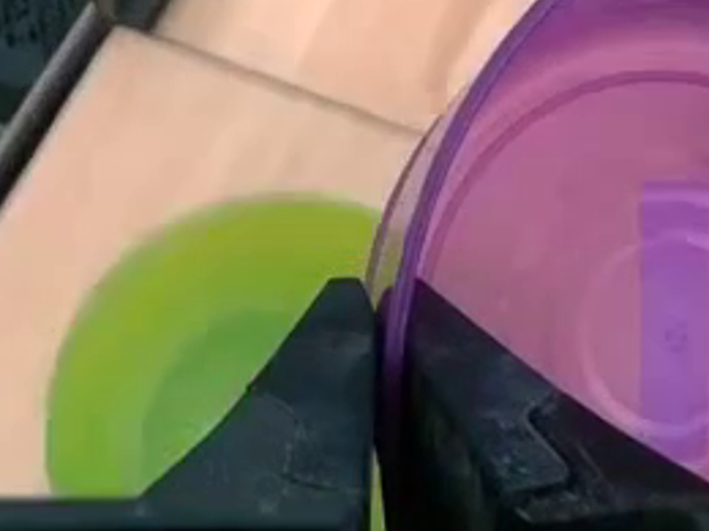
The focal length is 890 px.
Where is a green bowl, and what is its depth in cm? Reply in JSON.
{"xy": [186, 360], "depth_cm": 25.3}
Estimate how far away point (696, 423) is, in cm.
14.7
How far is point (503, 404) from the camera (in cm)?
7.1
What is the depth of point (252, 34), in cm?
36.8
